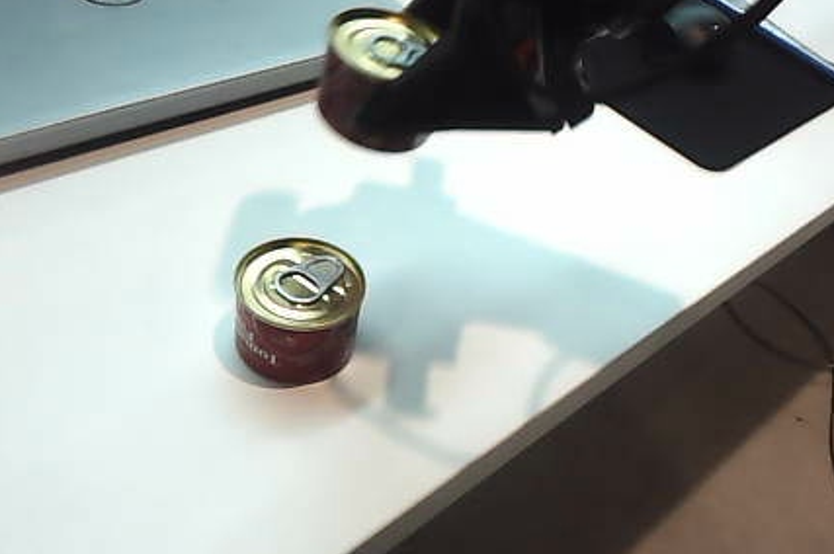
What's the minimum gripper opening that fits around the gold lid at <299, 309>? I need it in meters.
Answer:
0.053m
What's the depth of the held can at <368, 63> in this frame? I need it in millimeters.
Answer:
349mm
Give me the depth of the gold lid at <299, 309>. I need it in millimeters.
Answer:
361mm
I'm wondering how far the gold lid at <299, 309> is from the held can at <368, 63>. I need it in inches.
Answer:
4.0in
